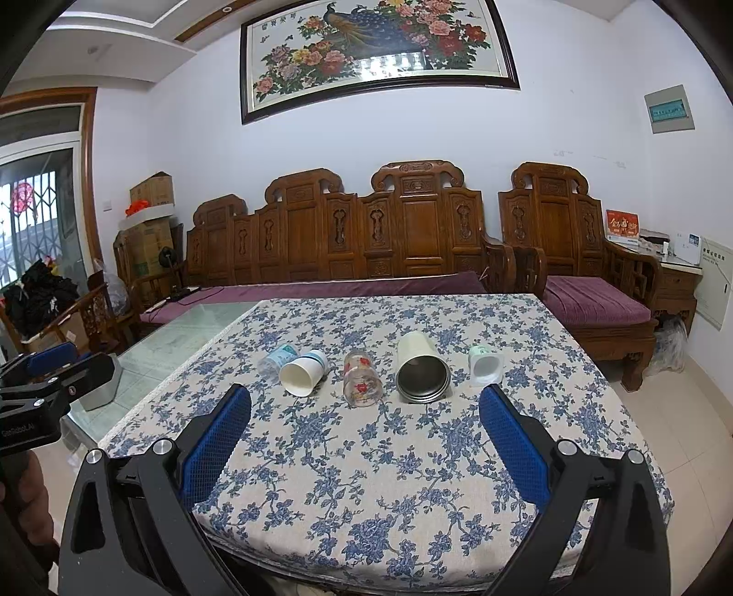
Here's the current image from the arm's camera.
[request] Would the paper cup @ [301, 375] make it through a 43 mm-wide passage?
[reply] No.
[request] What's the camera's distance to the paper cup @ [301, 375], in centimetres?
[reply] 48.5 cm.
